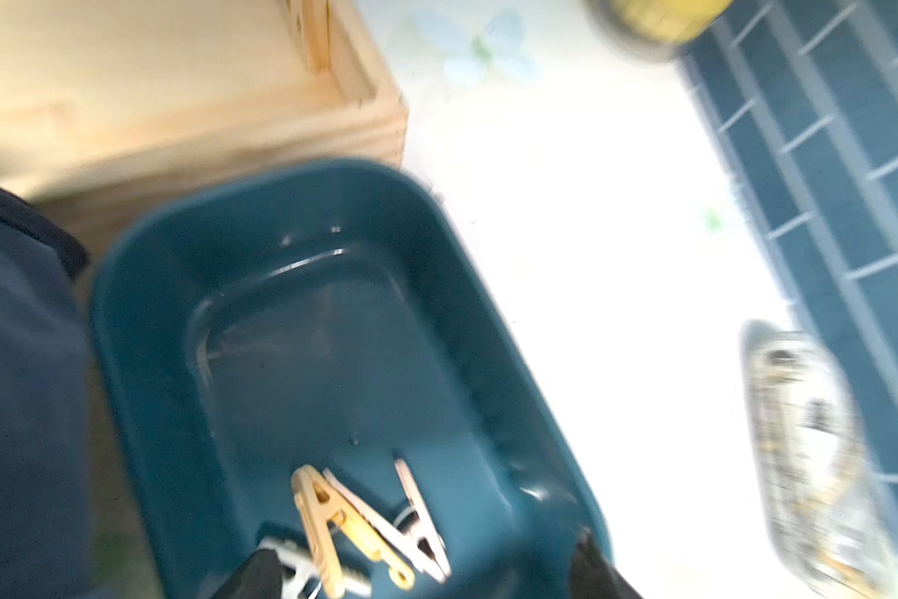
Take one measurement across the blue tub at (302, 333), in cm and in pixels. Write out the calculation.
True size ≈ 16.5 cm
Opposite edges: (137, 493), (531, 379)
Size in the image = √((531 - 137)² + (493 - 379)²) = 410 px
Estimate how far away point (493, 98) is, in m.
0.329
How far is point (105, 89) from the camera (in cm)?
25.2
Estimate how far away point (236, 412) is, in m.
0.213
